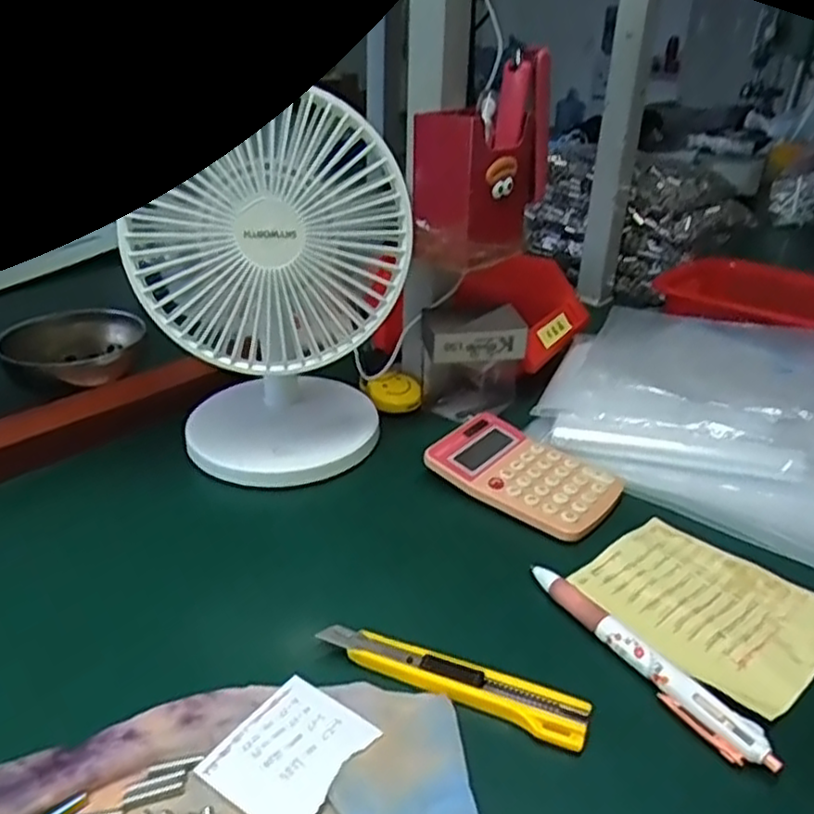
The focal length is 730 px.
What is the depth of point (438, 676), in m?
0.332
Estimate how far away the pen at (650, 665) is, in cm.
34.8
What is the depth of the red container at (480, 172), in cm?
49.8
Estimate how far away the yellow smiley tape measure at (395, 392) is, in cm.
57.3
